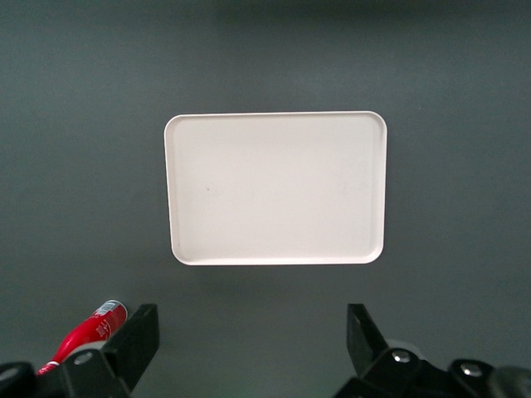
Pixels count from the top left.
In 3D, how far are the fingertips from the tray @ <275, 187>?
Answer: 41.0 centimetres.
